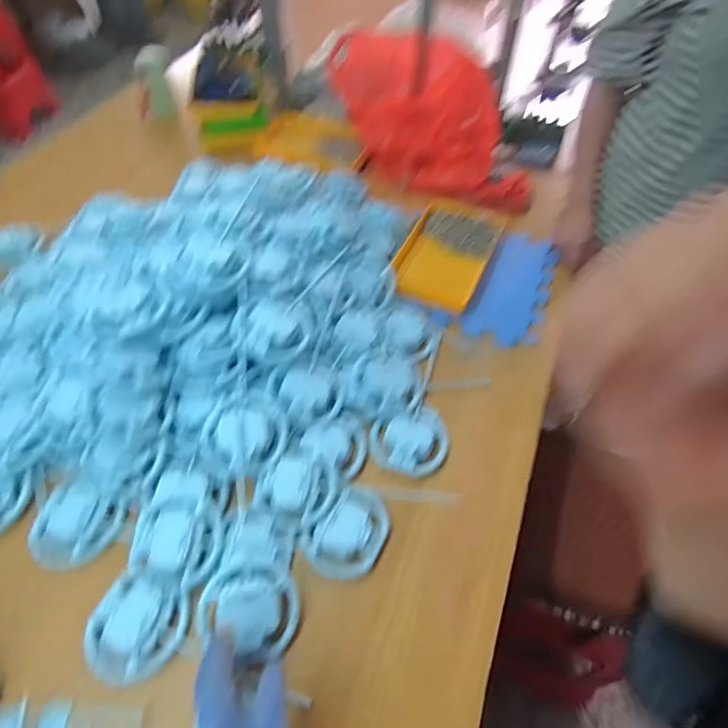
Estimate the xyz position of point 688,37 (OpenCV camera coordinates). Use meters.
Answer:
(0.486, -0.489, 0.711)

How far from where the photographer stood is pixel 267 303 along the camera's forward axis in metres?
0.663

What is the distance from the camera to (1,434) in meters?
0.635

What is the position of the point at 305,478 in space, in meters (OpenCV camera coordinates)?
(-0.072, 0.142, 0.591)

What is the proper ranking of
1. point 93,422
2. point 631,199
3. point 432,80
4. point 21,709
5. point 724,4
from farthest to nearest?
point 432,80 → point 631,199 → point 724,4 → point 93,422 → point 21,709

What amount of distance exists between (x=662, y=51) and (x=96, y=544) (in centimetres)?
106.9

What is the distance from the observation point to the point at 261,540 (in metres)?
0.556

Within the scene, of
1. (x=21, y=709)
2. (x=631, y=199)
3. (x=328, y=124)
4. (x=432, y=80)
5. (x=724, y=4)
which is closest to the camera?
(x=21, y=709)

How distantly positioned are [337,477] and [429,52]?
0.913 meters

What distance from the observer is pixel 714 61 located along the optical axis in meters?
0.707

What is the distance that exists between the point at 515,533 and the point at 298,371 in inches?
13.71

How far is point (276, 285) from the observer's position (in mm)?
676

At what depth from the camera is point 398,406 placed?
2.229ft

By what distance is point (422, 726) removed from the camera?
479 millimetres

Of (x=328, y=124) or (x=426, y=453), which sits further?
(x=328, y=124)

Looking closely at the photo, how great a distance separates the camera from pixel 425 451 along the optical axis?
639mm

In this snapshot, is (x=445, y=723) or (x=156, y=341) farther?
(x=156, y=341)

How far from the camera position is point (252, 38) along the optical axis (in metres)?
1.613

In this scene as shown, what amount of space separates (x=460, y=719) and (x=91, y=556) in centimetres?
44.6

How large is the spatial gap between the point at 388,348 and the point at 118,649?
491mm

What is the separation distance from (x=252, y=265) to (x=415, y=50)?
2.257 feet

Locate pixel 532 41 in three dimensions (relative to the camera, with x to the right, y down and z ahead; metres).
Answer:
(0.437, -0.837, 1.235)

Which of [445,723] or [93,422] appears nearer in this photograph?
[445,723]
